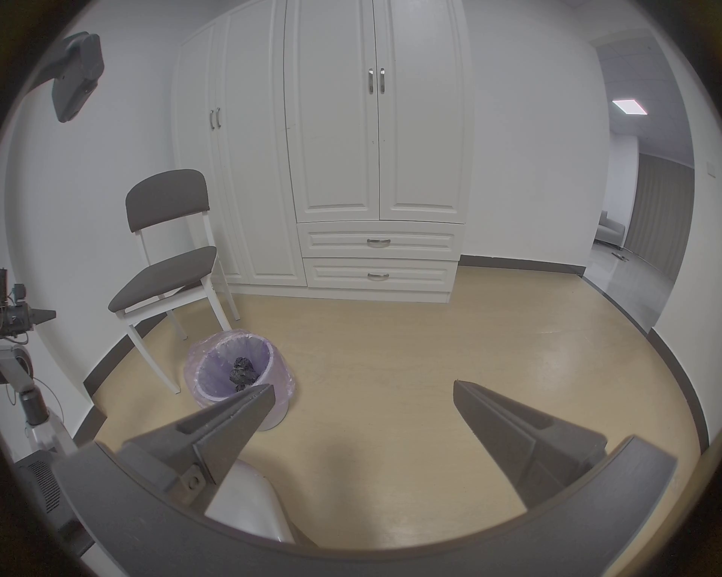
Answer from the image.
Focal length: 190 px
Q1. How much distance separates the camera from pixel (490, 183)? Use cm.
A1. 112.1 centimetres

Q2. How much distance separates the camera from pixel (275, 313)? Use cm.
A2. 102.4 centimetres

Q3. How much distance separates the camera from pixel (461, 245)? Use cm.
A3. 85.0 centimetres

Q4. How much distance separates the camera from pixel (516, 299)? Use cm.
A4. 104.1 centimetres

Q5. How much distance separates the camera from pixel (532, 277)? Use cm.
A5. 127.9 centimetres

Q6. How much distance separates the camera from pixel (270, 424)? Use cm.
A6. 49.0 centimetres

